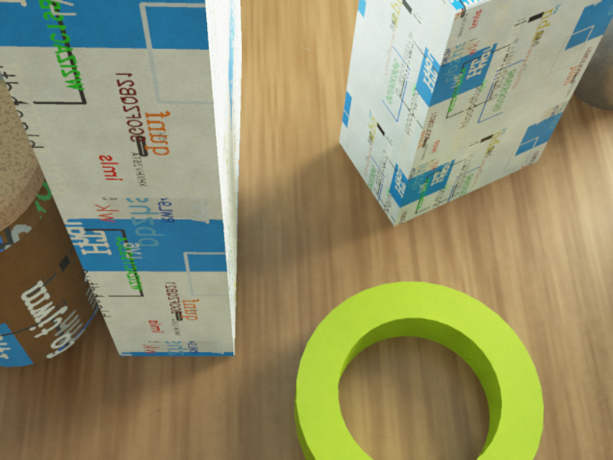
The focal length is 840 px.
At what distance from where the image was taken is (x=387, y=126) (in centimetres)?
41.2

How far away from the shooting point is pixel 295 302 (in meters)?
0.434

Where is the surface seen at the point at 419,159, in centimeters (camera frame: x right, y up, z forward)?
(5.4, 3.4, 40.2)

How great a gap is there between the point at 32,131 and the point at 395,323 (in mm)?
216

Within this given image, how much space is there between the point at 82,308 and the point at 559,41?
25.0cm

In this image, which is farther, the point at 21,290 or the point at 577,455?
the point at 577,455

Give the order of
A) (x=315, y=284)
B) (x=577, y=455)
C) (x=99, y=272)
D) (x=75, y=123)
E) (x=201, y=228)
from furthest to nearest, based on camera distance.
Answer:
(x=315, y=284) → (x=577, y=455) → (x=99, y=272) → (x=201, y=228) → (x=75, y=123)

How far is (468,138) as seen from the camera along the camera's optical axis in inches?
16.16

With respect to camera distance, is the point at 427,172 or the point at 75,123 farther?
the point at 427,172

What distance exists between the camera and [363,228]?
0.457 m

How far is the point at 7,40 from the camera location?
0.214m

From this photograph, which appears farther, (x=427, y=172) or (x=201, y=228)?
(x=427, y=172)

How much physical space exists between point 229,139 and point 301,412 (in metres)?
0.128

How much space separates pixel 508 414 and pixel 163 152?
0.215 metres

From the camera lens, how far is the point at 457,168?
434 millimetres

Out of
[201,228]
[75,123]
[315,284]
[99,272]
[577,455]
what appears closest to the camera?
[75,123]

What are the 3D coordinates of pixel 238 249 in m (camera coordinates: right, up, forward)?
(-0.036, -0.010, 0.447)

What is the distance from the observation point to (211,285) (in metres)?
0.345

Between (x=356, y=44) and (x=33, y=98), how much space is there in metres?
0.205

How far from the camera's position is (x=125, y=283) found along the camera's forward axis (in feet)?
1.120

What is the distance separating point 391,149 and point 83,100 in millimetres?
210

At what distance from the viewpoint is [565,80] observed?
1.344 ft

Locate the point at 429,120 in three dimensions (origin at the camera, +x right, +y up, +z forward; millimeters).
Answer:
(55, 49, 375)
